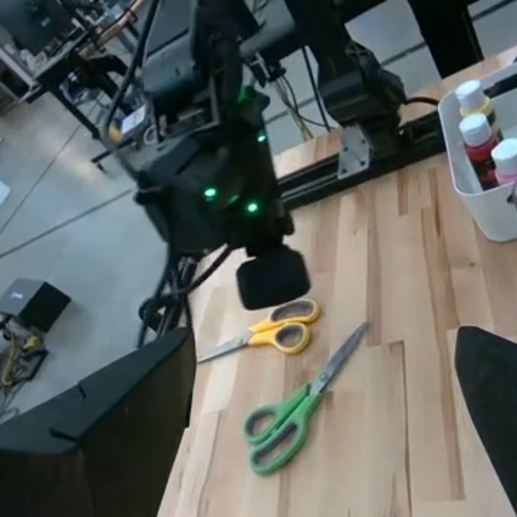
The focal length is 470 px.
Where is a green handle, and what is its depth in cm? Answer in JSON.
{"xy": [273, 453], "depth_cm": 47.5}
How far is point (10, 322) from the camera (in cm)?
310.0
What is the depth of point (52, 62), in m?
3.58
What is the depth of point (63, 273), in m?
3.51
